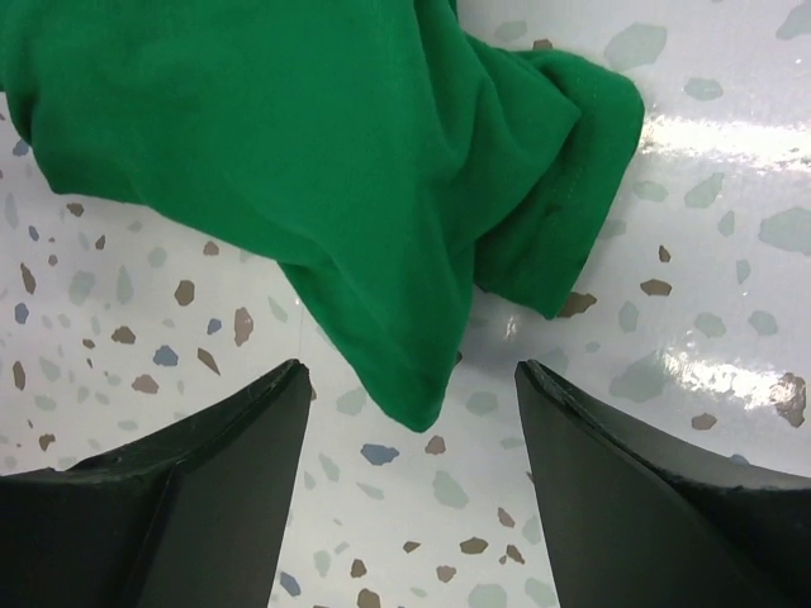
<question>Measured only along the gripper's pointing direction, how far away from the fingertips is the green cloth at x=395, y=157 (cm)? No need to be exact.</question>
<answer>4 cm.</answer>
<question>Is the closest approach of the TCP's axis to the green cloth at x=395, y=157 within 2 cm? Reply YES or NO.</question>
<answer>NO.</answer>
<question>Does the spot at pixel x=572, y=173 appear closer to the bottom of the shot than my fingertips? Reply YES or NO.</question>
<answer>NO.</answer>
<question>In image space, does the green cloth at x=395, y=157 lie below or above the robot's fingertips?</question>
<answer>Above.</answer>
